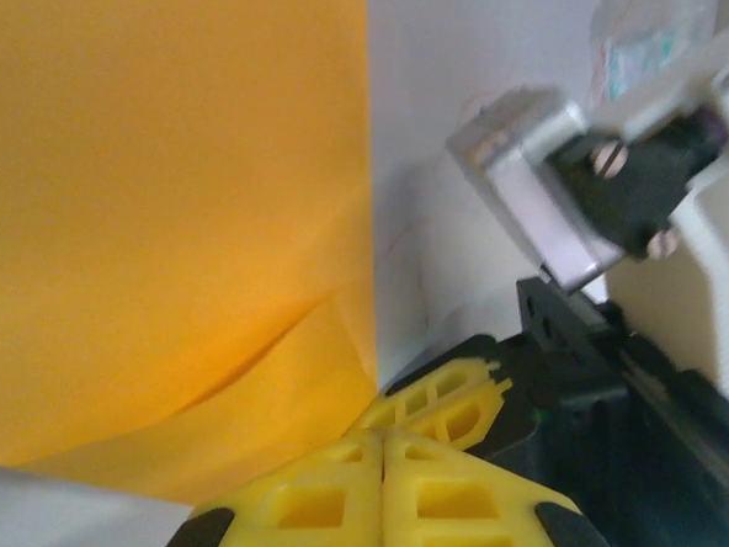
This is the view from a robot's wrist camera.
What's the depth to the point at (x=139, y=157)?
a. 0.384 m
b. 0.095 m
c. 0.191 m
b
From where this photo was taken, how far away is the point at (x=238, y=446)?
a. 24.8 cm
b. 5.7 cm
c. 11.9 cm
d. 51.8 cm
c
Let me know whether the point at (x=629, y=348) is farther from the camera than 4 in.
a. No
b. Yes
b
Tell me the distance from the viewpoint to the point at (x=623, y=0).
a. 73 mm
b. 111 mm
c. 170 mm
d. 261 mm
d
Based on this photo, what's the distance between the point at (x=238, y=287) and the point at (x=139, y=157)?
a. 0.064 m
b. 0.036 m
b
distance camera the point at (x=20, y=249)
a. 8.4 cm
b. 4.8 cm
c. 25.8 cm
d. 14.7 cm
a
